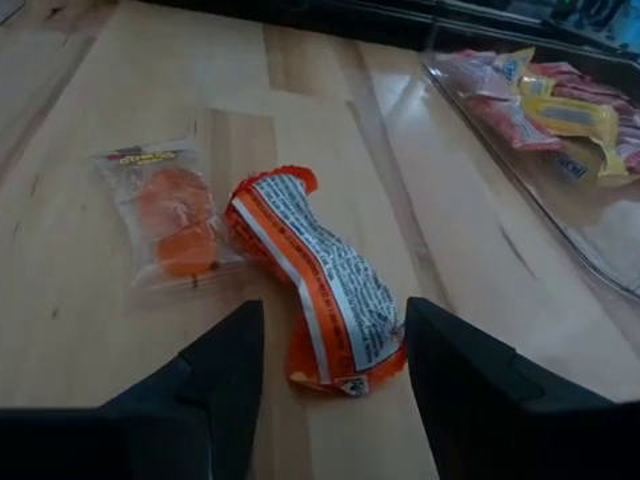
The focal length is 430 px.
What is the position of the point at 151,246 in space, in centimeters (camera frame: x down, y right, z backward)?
(0.2, -5.1, -12.8)

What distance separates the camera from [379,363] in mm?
110

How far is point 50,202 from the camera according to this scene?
0.427 feet

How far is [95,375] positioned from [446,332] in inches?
3.08

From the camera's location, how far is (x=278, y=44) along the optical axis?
27.0 centimetres

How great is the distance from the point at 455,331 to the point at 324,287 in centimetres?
3.4

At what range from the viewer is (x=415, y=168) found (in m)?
0.201

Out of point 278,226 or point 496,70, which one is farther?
point 496,70

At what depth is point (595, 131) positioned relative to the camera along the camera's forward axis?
244 millimetres

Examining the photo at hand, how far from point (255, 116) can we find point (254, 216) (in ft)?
0.302

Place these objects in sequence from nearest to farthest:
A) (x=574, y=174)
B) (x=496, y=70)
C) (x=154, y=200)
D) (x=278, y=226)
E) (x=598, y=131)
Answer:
(x=278, y=226) < (x=154, y=200) < (x=574, y=174) < (x=598, y=131) < (x=496, y=70)

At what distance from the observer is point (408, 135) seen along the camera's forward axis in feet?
0.729

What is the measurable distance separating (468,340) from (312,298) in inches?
1.51

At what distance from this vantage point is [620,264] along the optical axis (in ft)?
0.603

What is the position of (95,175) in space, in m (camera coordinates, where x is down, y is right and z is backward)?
(-0.023, -0.078, -0.145)

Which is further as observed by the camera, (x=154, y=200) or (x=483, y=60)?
(x=483, y=60)

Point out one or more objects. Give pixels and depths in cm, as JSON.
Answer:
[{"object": "orange wrapped candy", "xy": [312, 288], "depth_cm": 10.7}]

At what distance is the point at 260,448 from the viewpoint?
0.095m
